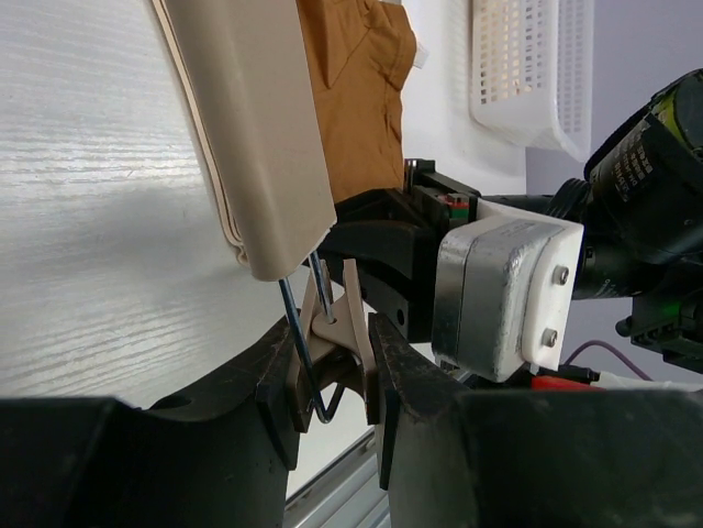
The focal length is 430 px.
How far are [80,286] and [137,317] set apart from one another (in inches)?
1.14

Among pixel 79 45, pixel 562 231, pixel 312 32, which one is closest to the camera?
pixel 562 231

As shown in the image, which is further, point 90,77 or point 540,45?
point 540,45

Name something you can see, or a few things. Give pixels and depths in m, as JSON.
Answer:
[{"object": "wooden clip", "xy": [349, 325], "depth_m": 0.124}]

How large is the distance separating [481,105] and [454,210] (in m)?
0.400

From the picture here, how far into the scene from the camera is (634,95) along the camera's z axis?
0.675m

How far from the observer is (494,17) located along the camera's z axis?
1.604 feet

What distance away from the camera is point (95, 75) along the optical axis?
0.179 m

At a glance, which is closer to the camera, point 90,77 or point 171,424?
point 171,424

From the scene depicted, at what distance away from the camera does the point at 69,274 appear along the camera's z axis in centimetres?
17.4

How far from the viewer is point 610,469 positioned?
3.0 cm

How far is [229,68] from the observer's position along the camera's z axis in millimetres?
65

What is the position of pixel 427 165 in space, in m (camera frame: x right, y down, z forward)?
(0.040, -0.057, 0.236)

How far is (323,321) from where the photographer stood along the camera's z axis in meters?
0.126

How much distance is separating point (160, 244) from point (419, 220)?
0.406ft

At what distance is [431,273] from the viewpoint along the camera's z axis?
179 millimetres

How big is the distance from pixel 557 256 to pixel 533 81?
414 mm

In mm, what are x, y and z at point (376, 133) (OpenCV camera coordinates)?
(17, -110, 346)
